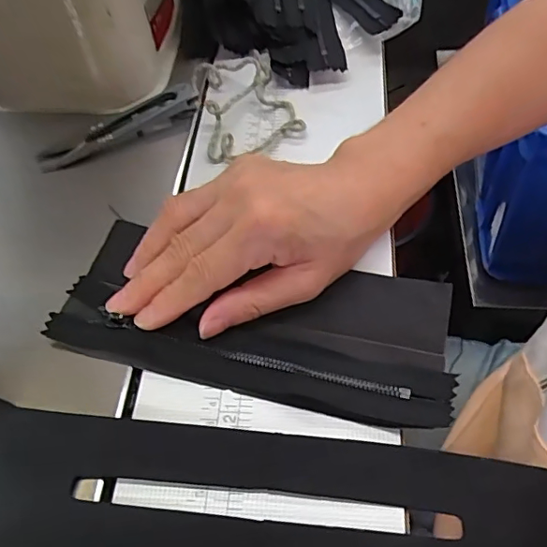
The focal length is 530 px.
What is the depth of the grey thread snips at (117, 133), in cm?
33.4
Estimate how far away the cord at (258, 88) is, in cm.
34.6
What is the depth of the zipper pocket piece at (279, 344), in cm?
25.9
